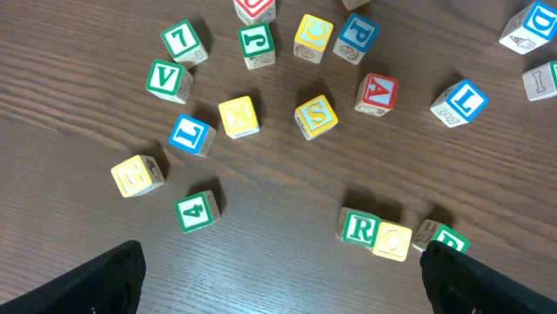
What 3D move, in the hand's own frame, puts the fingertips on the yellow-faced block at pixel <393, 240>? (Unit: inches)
Using the gripper's own axes, the move from the fingertips to the yellow-faced block at pixel <393, 240> is 4.0 inches to the right, 4.1 inches down and 4.8 inches forward.
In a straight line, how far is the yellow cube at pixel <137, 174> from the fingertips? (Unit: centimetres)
20.7 centimetres.
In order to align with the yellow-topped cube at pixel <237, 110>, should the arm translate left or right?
Hmm, left.
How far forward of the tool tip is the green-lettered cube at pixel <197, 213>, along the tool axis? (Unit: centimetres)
Roughly 13.5 centimetres.
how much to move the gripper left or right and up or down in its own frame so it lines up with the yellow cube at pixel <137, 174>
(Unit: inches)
The sideways and vertical offset from the gripper's axis to the yellow cube at pixel <137, 174> is 5.1 inches to the left and 2.2 inches down.
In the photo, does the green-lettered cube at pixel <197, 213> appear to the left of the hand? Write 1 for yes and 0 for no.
1
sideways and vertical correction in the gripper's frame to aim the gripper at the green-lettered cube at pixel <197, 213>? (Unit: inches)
You'd move 2.9 inches to the left and 3.3 inches down.
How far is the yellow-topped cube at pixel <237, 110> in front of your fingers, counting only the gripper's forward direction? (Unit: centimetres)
18.0 centimetres in the pointing direction.
